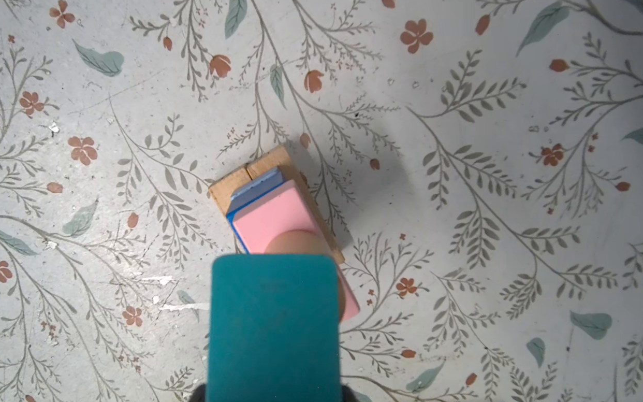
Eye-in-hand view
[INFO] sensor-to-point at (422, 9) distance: 8 inches
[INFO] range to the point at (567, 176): 9 inches
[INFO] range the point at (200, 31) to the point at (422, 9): 5 inches
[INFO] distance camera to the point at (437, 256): 9 inches
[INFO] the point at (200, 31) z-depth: 7 inches
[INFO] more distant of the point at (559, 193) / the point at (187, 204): the point at (559, 193)
